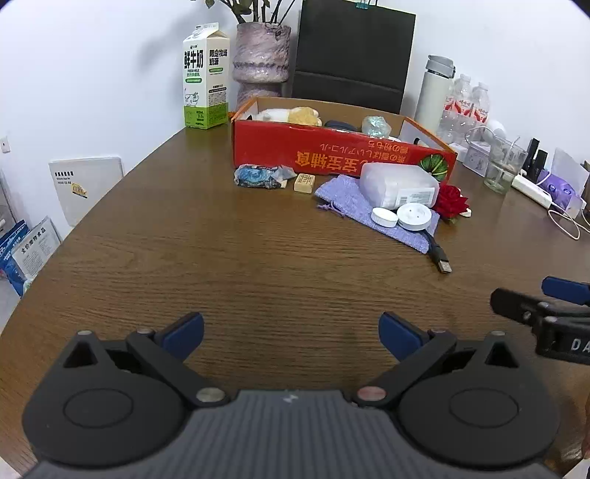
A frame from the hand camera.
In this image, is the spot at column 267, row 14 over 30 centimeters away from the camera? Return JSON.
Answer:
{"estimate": true}
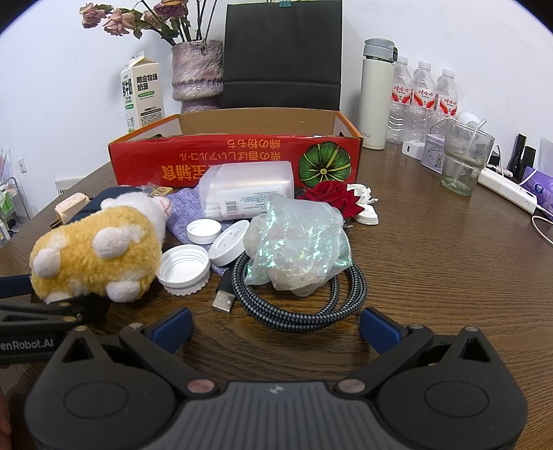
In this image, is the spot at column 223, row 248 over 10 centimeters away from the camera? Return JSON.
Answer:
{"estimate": true}
